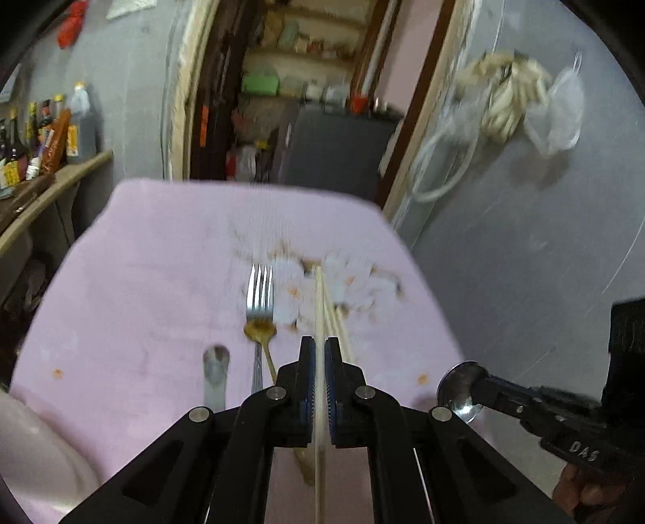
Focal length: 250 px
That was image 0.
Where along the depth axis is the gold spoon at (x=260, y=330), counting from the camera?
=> 21 centimetres
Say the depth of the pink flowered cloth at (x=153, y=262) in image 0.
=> 23 centimetres
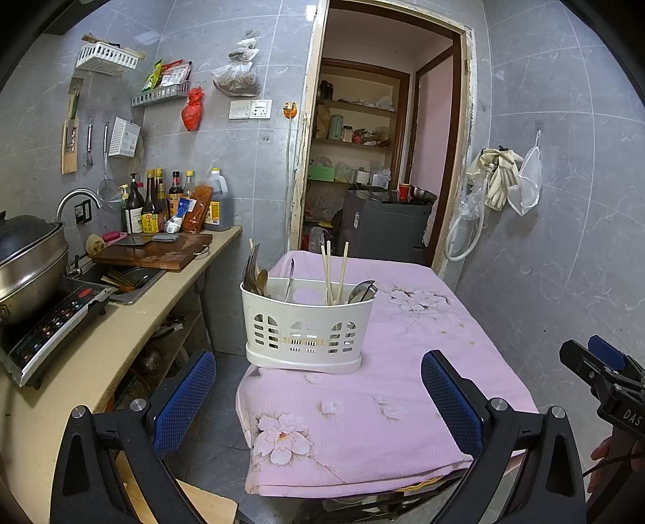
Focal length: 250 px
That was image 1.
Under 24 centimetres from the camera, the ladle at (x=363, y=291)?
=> no
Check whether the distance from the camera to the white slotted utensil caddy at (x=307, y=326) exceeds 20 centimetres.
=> yes
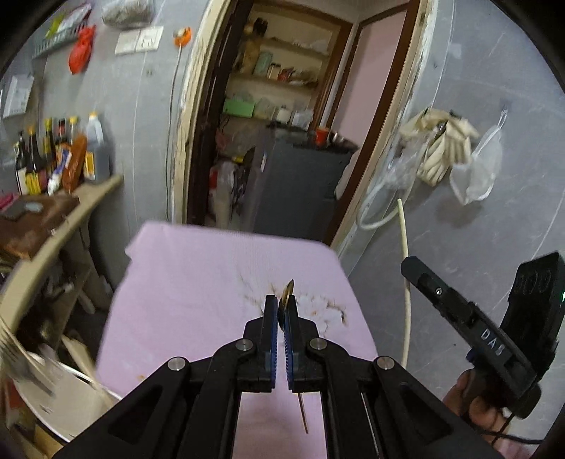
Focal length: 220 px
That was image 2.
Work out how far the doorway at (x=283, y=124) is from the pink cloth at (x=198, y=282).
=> 169 centimetres
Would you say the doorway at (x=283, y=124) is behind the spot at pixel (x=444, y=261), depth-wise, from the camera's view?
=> yes
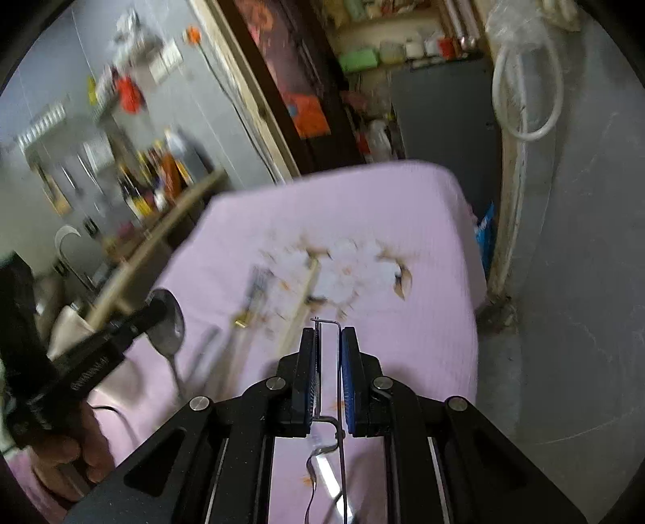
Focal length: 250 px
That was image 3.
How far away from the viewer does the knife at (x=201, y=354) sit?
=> 25 centimetres
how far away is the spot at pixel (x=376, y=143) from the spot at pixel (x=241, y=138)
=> 98 centimetres
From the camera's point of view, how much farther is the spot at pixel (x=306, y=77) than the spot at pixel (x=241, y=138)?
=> 40 centimetres
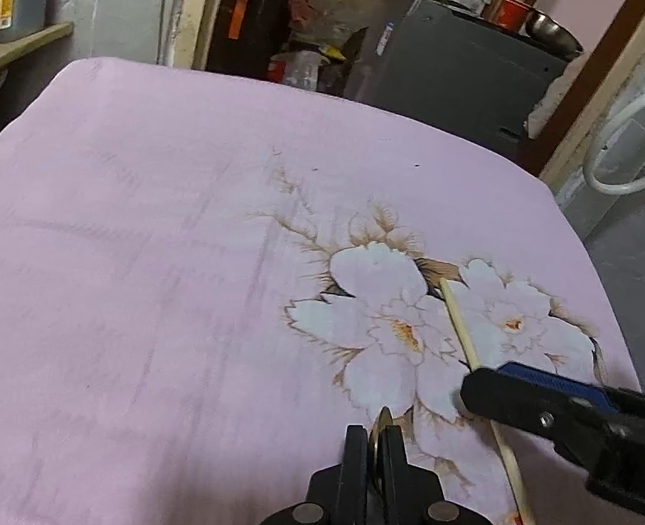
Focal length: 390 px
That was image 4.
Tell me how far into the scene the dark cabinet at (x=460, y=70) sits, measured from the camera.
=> 85 centimetres
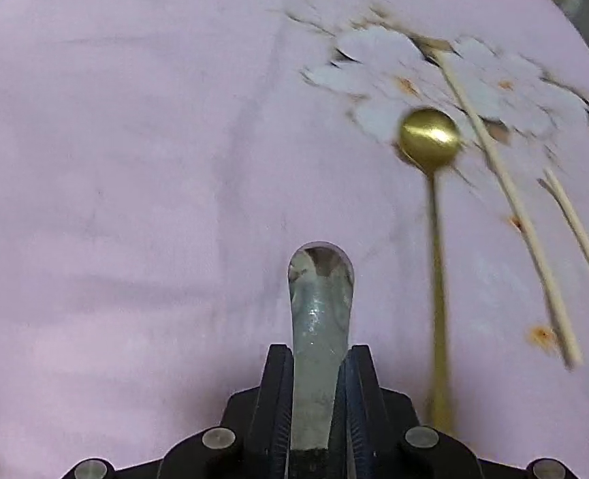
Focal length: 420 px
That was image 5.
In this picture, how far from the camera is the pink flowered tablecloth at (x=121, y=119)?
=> 17 centimetres
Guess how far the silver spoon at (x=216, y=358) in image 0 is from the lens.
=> 18 centimetres
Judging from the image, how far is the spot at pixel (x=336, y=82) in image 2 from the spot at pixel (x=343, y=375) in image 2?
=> 200 centimetres
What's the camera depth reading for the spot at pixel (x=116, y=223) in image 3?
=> 84 centimetres
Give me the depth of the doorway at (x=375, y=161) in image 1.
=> 212 centimetres
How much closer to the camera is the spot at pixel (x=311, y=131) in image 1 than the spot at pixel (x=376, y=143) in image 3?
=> 50 centimetres
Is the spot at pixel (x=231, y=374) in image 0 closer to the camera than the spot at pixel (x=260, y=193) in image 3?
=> yes
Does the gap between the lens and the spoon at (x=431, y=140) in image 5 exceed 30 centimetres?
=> no
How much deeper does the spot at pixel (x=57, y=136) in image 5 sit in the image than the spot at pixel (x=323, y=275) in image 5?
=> 3 centimetres
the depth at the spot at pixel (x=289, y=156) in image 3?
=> 77 centimetres
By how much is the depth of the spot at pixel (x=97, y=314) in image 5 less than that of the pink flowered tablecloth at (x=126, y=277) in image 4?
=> 2 centimetres
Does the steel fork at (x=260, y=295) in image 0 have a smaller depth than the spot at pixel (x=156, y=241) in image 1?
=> yes
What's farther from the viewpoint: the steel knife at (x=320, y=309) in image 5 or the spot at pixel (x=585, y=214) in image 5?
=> the spot at pixel (x=585, y=214) in image 5
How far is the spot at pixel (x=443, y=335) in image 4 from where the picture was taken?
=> 17 centimetres
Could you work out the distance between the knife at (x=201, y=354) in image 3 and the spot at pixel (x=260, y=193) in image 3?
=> 33 centimetres
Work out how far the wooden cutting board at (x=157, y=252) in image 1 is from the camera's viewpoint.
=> 62 centimetres
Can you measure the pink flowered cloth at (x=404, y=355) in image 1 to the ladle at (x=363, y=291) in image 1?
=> 17 centimetres
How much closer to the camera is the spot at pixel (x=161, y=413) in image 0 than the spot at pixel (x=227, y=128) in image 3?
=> 55 centimetres
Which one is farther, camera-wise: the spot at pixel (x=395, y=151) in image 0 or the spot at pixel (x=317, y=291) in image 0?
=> the spot at pixel (x=395, y=151) in image 0
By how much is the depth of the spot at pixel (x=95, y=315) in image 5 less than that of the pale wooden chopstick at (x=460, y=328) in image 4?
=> 5 centimetres
